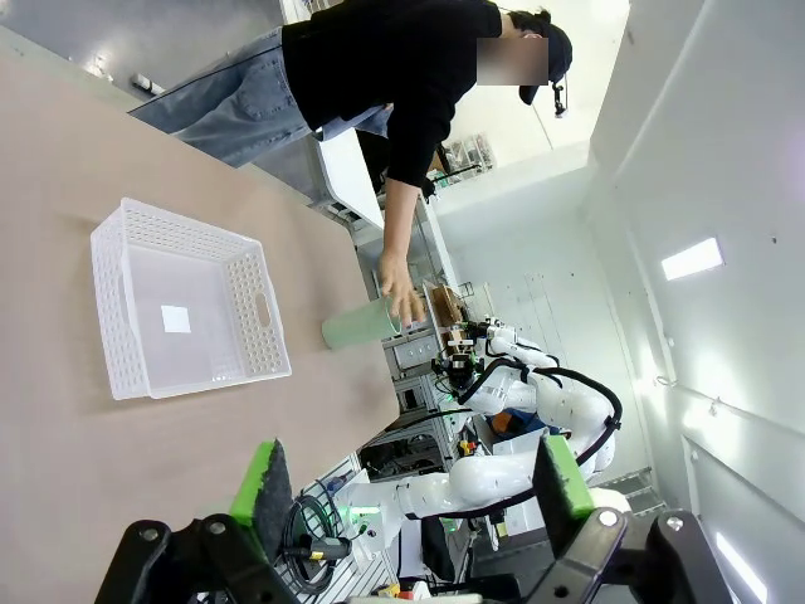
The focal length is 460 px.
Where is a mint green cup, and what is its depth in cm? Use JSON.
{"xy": [367, 324], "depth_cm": 94.5}
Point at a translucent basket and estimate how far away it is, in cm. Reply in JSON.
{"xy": [189, 313], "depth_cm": 57.6}
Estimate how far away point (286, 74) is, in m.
0.922
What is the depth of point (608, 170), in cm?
407.6
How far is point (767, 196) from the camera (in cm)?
185.8
